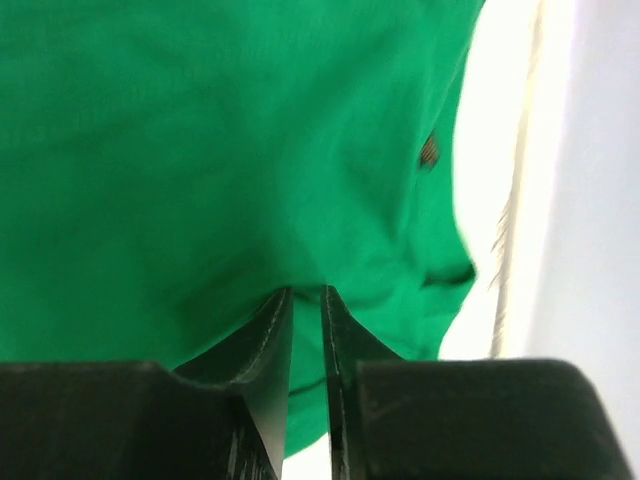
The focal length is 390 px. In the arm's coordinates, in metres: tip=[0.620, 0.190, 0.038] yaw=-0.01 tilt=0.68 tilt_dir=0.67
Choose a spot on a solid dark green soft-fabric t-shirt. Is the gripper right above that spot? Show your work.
Solid dark green soft-fabric t-shirt: pixel (207, 155)
Where the gripper would land: (304, 291)
Offset right in the image ≈ -0.029 m
Offset up in the image ≈ 0.055 m
Image right, in the arm's axes = (cos(yaw), sin(yaw)) = (cos(-0.01), sin(-0.01)) = (1.000, -0.010)
Image up, in the arm's axes = (-sin(yaw), cos(yaw)) = (0.010, 1.000)
Move = offset right × image right + offset up × image up = -0.029 × (1.000, -0.010) + 0.055 × (0.010, 1.000) = (-0.028, 0.055) m
Goal = tip + move = (0.620, 0.190) + (-0.028, 0.055) = (0.592, 0.245) m
Distance to move = √((-0.028)² + 0.055²) = 0.062 m
Lined up (within 0.02 m)? 0.062 ≥ 0.02, so no
